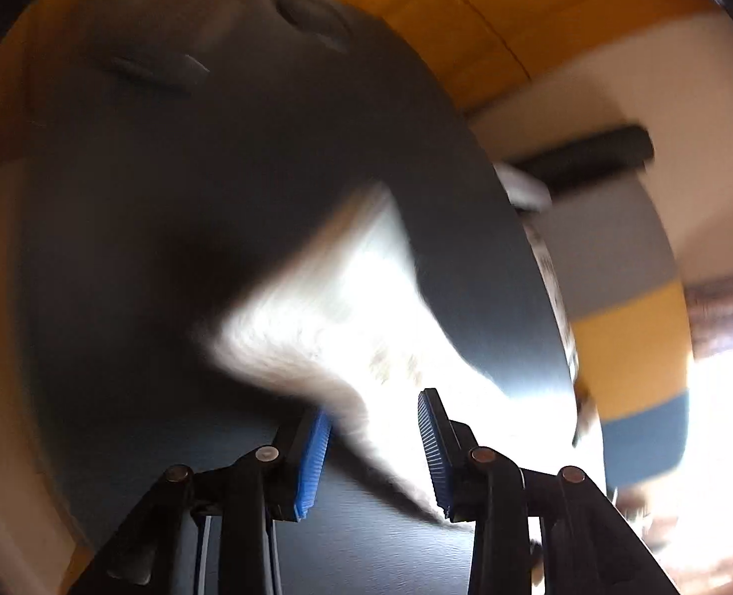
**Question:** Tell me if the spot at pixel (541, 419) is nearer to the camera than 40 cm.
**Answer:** yes

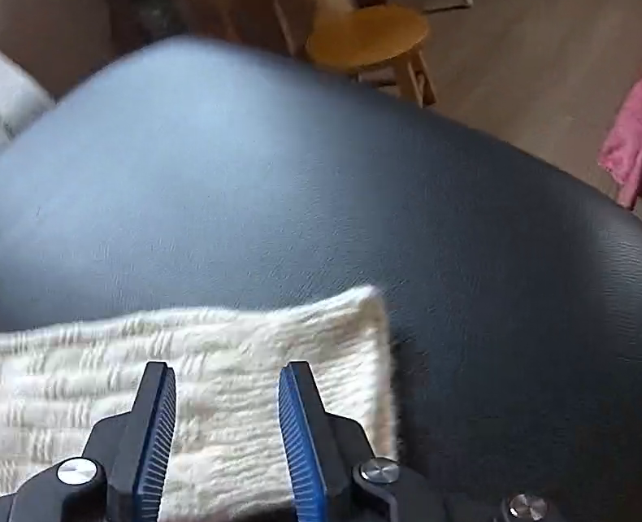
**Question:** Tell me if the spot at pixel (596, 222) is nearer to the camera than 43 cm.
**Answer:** yes

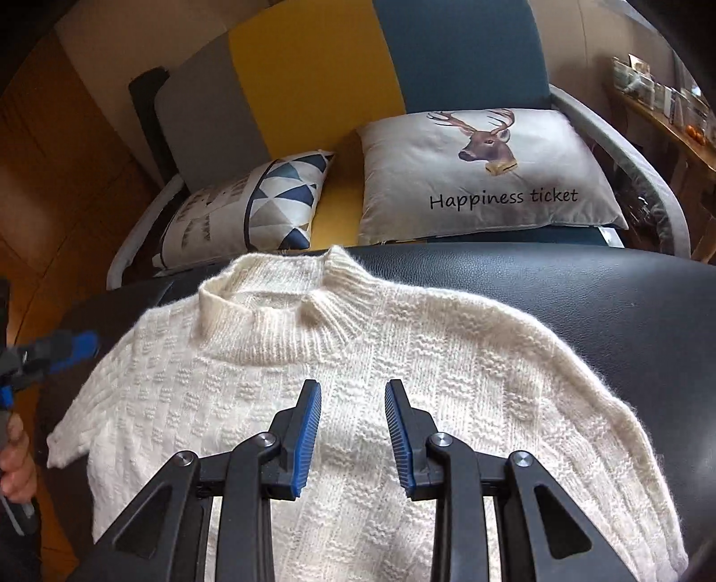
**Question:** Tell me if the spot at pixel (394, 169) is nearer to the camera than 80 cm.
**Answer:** yes

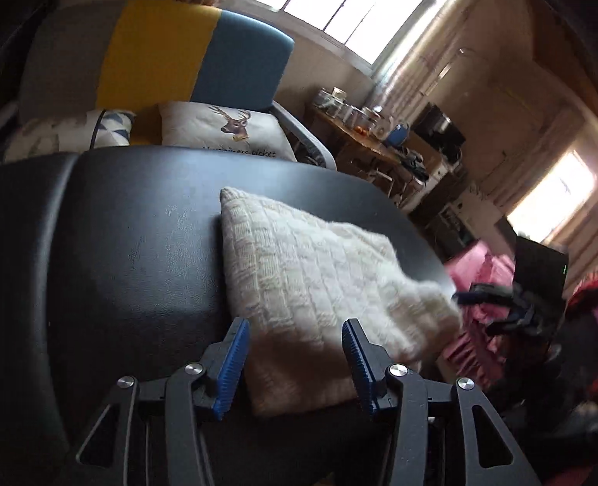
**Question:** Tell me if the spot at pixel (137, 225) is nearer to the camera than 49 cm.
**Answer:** yes

